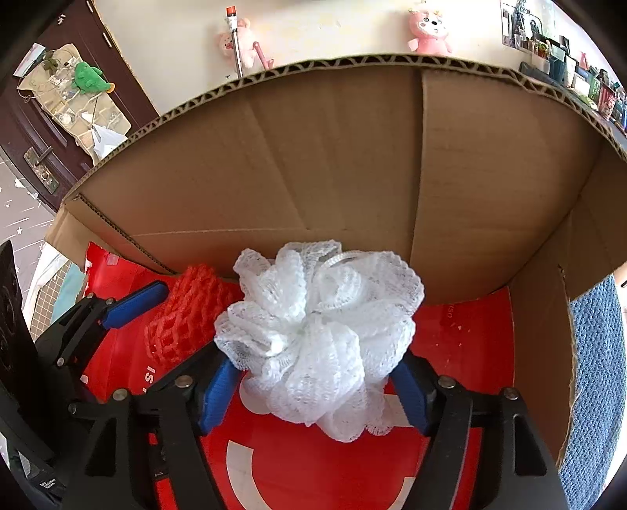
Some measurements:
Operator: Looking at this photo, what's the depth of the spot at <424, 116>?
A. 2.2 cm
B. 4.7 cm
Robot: B
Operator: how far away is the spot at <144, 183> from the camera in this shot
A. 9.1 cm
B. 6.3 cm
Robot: A
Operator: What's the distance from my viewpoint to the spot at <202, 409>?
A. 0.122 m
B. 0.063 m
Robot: B
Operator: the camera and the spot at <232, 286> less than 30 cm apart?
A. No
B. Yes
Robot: B
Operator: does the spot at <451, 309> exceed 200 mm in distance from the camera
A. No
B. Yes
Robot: A
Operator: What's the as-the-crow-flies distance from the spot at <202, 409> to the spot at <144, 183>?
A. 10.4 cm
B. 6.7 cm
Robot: A
